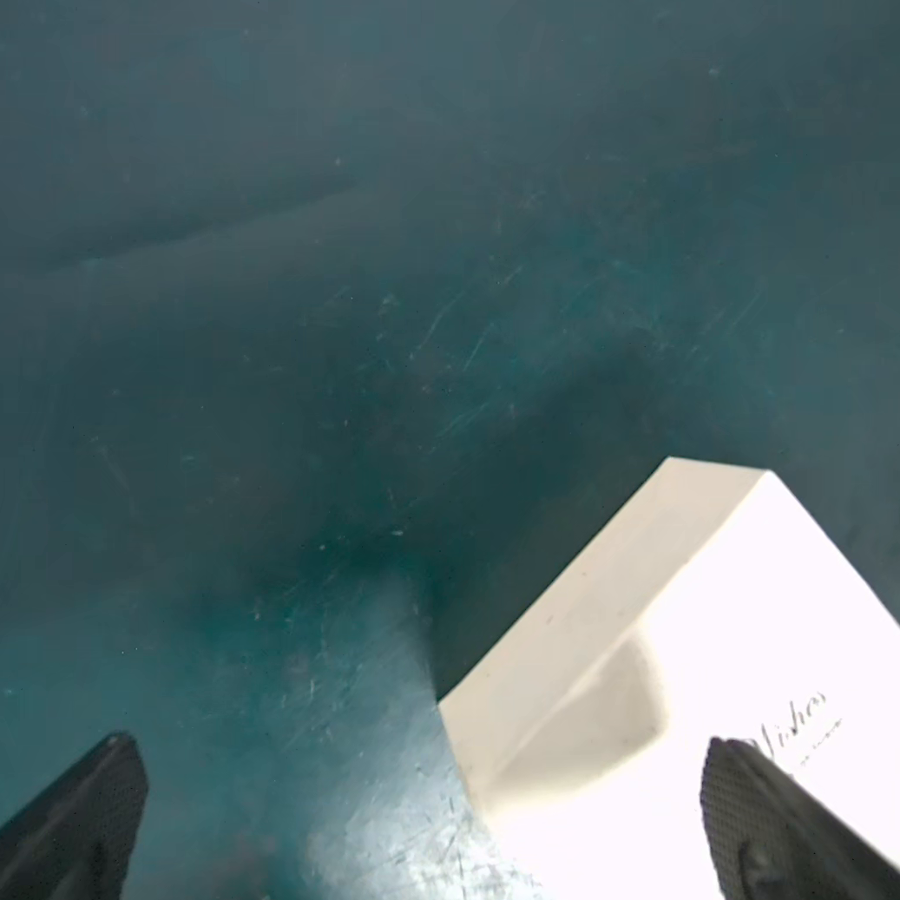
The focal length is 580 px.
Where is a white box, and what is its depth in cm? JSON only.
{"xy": [709, 626], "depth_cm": 10.3}
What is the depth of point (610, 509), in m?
0.138
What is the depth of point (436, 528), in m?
0.134
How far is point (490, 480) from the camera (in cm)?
13.4
